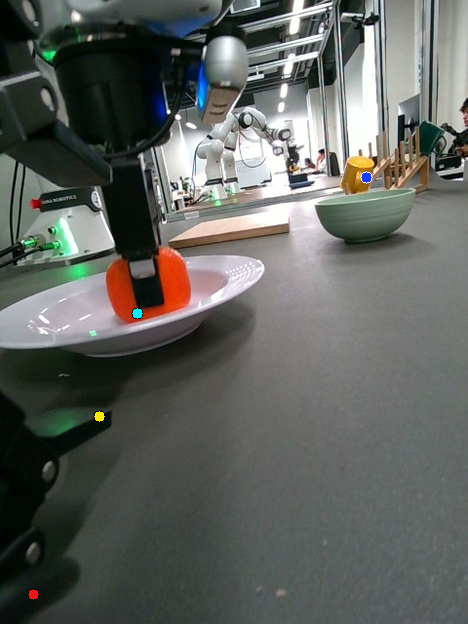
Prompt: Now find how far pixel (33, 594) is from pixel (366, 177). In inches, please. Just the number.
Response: 39.4

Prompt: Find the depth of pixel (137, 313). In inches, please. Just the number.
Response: 11.0

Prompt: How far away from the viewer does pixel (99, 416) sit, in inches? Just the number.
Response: 5.3

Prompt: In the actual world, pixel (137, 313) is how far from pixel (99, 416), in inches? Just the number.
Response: 6.0

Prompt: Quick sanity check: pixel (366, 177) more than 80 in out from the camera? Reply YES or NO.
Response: NO

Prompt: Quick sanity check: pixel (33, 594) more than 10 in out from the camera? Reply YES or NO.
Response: NO

